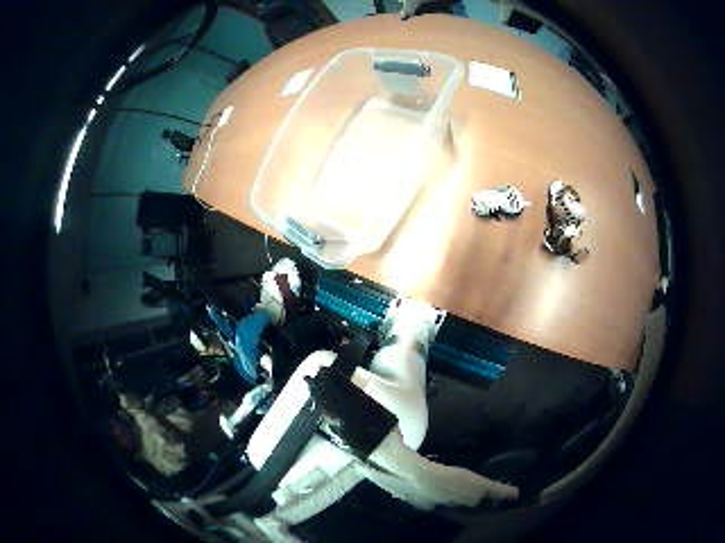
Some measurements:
> does the camera sit more than 16 cm from the point at (x=343, y=127)
(Y/N)
Y.
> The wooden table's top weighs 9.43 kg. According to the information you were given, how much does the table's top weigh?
The table's top weighs 9.43 kg.
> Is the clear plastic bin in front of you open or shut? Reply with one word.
Open
> Is the point at (x=284, y=283) nearer than 60 cm to the camera or not? (Y/N)
N.
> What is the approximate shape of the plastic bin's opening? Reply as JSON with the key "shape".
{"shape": "rectangular"}
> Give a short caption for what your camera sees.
Clear bin and small items on table
> How far is the point at (x=284, y=283) located from the point at pixel (x=499, y=204)? Answer in a sentence.
Measured in 3D, the distance from the point at (x=284, y=283) to the point at pixel (x=499, y=204) is 122.0 cm.
> How far away from the viewer does the point at pixel (x=499, y=204) sit? Answer in a sentence.
The scene depth at the point at pixel (x=499, y=204) is 26.2 cm.
